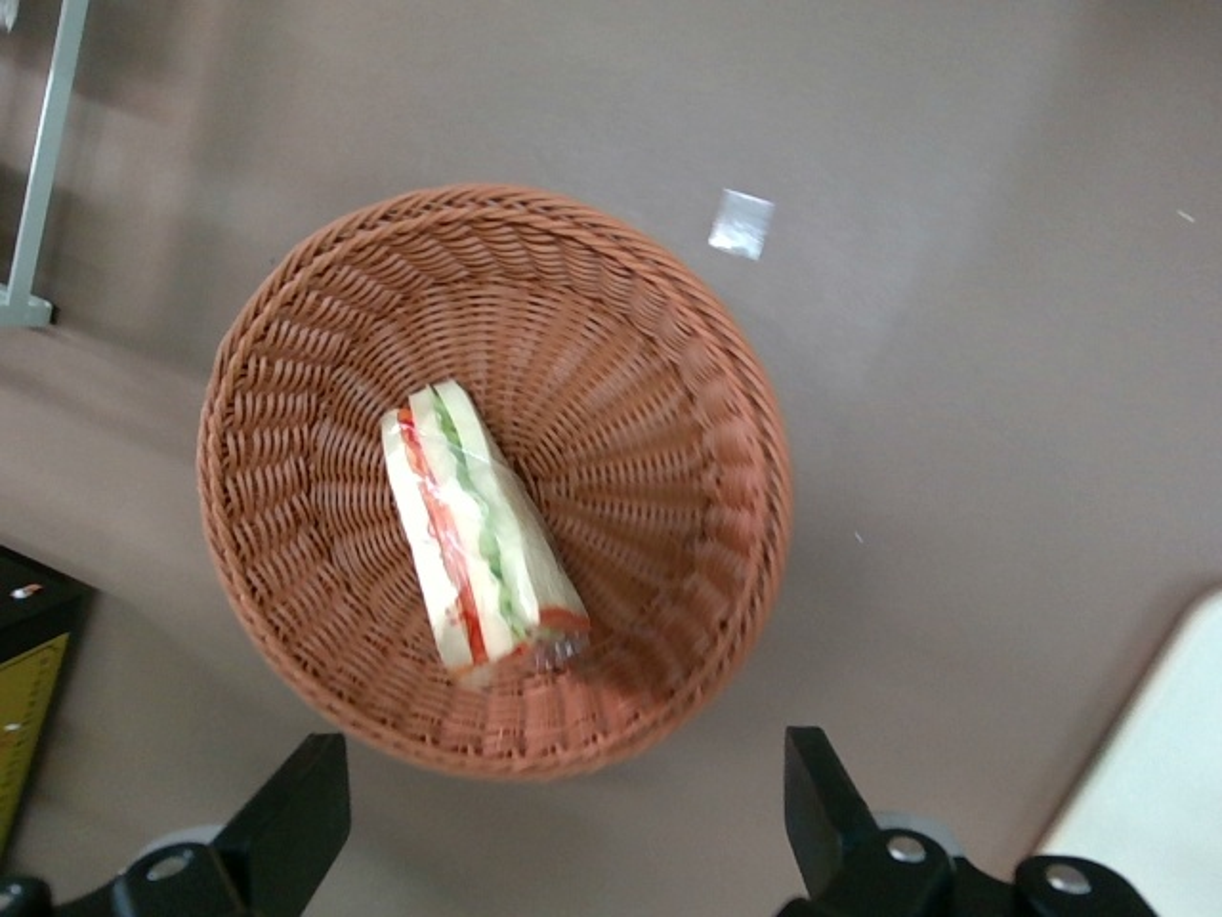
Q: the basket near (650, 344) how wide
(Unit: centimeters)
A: 29.2 centimeters
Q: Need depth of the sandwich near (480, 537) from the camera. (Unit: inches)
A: 12.6 inches
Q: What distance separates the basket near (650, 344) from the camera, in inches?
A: 15.1 inches
